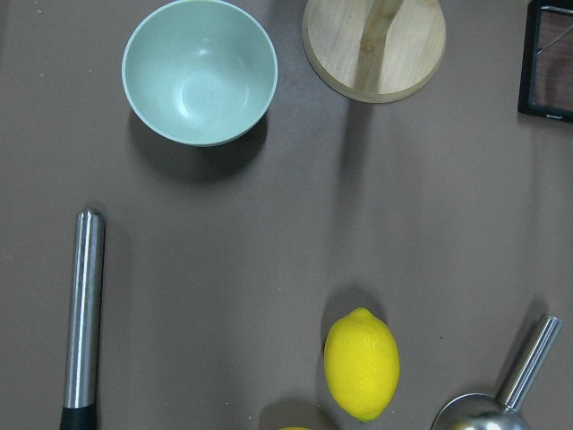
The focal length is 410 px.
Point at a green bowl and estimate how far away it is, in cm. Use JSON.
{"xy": [200, 69], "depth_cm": 40.9}
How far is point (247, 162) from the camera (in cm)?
40.8
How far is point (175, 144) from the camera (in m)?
0.406
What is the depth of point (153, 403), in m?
0.377
